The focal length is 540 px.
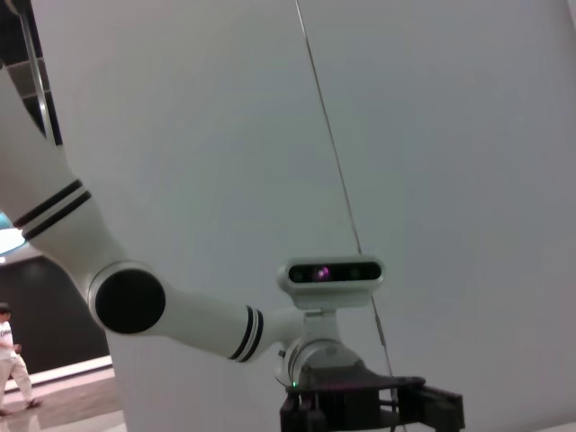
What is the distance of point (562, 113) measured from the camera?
0.811 metres

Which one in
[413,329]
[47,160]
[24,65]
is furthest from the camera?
[24,65]

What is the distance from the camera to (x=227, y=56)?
0.820m

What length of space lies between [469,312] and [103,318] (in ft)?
1.748

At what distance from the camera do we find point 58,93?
2.710 feet

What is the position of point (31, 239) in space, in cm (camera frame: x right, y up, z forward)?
(-21.6, -1.9, 45.4)

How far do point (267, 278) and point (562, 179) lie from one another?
0.457 m

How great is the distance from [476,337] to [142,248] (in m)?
0.505

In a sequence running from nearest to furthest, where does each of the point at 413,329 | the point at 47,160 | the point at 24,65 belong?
1. the point at 47,160
2. the point at 413,329
3. the point at 24,65

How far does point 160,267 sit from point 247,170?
193 mm

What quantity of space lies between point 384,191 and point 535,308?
0.275 metres

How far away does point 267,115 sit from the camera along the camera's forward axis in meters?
0.815

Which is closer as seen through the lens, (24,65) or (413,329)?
(413,329)

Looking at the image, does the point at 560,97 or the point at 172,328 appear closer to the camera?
the point at 172,328

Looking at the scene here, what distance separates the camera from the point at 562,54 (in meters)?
0.814

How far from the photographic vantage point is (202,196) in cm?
81.1

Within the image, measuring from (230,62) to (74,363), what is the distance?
11.883ft

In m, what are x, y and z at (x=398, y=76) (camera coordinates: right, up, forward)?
(0.155, 0.209, 0.815)

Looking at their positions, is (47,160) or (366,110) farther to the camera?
(366,110)

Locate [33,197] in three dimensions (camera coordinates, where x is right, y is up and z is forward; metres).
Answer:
(-0.210, 0.016, 0.444)

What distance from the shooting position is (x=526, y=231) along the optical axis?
2.636 feet

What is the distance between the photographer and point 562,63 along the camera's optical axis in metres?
0.814

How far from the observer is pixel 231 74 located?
2.687 feet
